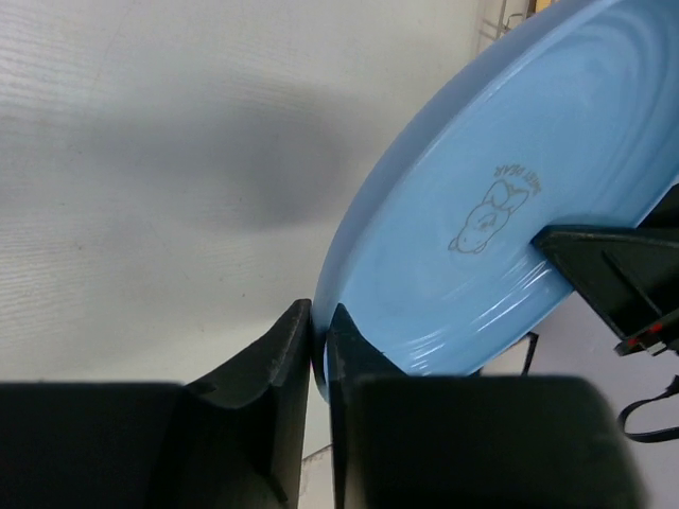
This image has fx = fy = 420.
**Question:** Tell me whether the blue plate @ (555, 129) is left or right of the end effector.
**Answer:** right

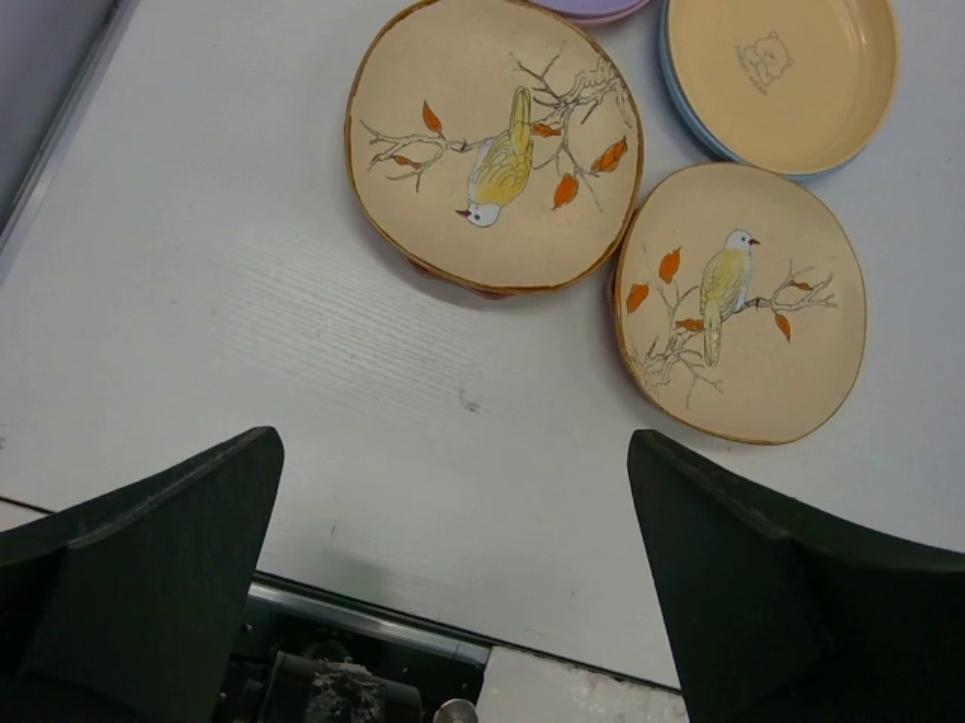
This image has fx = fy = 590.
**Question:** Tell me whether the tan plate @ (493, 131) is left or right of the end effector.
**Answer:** right

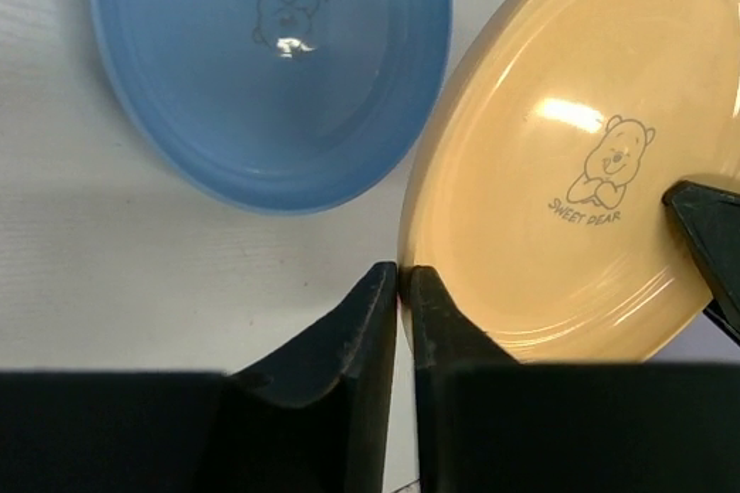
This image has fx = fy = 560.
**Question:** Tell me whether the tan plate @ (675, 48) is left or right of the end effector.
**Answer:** right

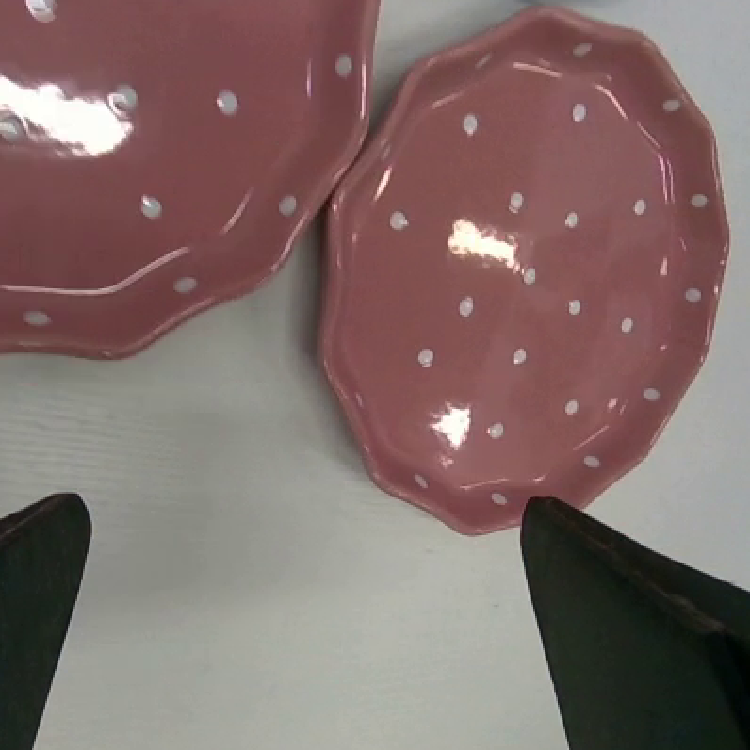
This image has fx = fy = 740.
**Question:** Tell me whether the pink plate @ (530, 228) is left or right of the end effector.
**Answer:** right

